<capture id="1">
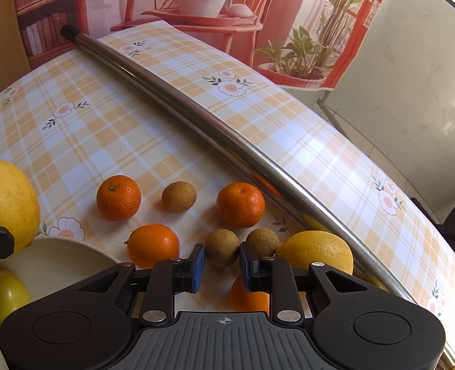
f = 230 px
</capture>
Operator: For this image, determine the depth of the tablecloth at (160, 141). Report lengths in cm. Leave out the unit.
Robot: 23.1
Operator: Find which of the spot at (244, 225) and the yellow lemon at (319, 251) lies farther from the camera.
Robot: spot at (244, 225)
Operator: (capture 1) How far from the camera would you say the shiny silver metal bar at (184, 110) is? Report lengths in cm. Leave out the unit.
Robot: 23.1
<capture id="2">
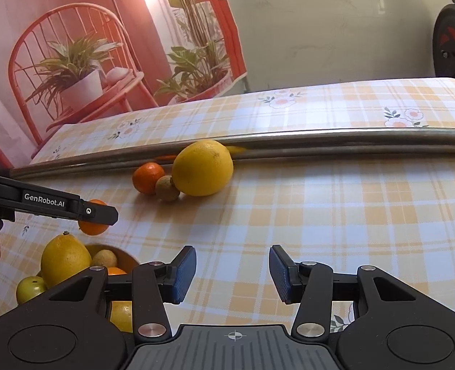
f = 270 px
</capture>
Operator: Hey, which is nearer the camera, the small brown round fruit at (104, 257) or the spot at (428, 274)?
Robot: spot at (428, 274)
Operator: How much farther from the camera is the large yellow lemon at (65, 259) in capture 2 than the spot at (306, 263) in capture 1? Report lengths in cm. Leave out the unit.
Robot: 5.9
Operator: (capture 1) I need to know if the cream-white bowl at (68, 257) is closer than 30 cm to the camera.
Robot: yes
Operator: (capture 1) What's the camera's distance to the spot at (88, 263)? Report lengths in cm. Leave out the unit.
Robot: 13.8
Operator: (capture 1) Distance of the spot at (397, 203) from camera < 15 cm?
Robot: no
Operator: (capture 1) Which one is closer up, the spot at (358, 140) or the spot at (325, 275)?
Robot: spot at (325, 275)
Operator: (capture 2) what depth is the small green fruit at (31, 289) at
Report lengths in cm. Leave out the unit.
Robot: 19.7
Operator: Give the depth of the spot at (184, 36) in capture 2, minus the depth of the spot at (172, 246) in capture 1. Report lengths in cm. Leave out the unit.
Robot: 76.0
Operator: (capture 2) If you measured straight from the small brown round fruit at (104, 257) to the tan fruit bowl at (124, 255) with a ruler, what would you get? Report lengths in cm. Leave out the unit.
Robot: 2.1
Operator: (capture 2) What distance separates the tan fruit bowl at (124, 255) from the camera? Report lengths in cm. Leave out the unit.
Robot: 22.3
